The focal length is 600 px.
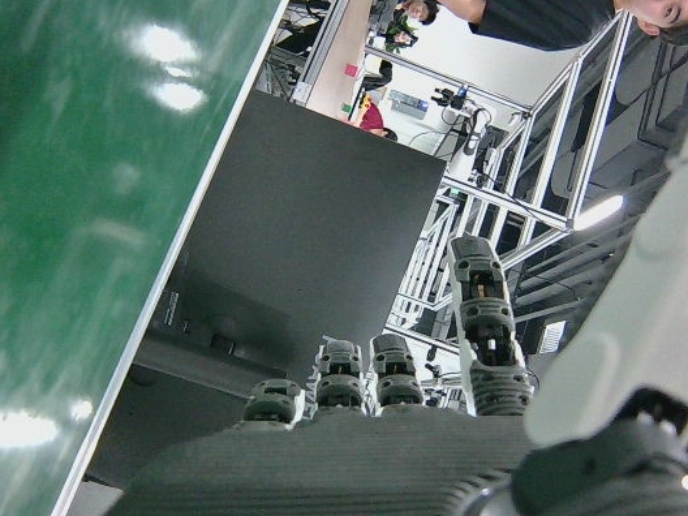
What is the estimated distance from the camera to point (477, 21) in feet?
4.84

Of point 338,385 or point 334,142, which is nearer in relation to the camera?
point 338,385

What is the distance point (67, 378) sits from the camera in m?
0.19

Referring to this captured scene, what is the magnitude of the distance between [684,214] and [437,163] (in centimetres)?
53.0

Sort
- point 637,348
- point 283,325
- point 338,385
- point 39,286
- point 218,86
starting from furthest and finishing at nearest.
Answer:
point 283,325 → point 218,86 → point 338,385 → point 39,286 → point 637,348

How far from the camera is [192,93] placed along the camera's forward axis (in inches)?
8.21

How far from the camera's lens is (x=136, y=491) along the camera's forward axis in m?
0.08

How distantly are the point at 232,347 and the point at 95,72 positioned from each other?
55.0 cm

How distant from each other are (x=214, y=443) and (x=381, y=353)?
146mm

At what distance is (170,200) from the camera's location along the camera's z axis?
0.23 m

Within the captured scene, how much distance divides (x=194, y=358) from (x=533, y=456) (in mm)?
555

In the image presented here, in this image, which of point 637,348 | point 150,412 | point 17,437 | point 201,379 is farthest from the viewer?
point 150,412

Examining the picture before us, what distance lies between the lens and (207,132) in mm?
248

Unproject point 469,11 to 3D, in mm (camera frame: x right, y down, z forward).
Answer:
(304, -597, 1457)

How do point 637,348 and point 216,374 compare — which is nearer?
point 637,348

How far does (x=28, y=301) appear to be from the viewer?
0.475 ft

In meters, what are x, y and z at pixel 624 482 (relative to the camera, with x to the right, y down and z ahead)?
(0.029, 0.023, 0.061)

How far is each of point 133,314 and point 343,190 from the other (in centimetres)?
39.3

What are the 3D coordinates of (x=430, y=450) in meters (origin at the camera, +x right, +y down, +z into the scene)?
(0.013, 0.028, 0.087)

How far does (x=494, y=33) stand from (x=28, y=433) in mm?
1547

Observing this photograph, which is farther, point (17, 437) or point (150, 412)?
point (150, 412)

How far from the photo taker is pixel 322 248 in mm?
627

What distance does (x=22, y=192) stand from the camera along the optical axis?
123 millimetres
